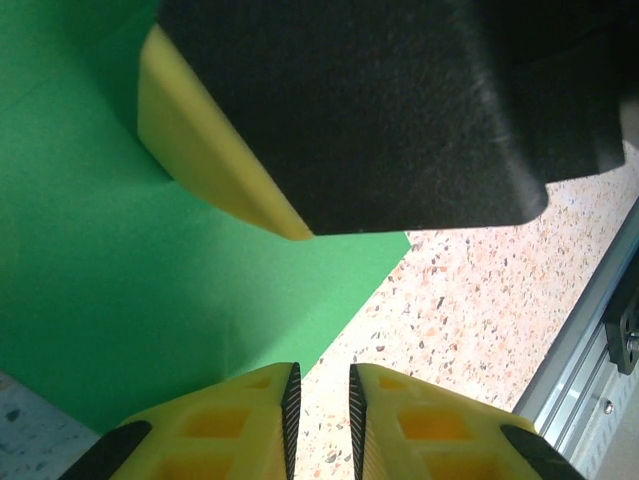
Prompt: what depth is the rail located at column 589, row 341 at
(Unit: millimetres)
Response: 262 millimetres.

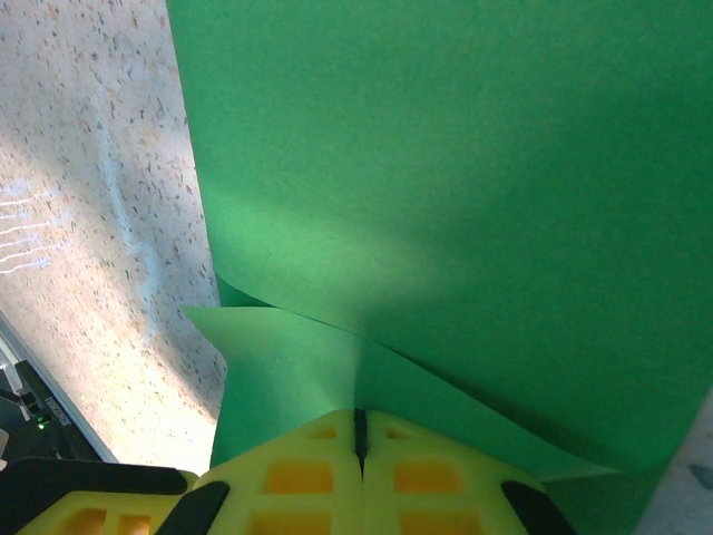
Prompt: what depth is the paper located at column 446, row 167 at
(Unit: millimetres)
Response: 60 millimetres.

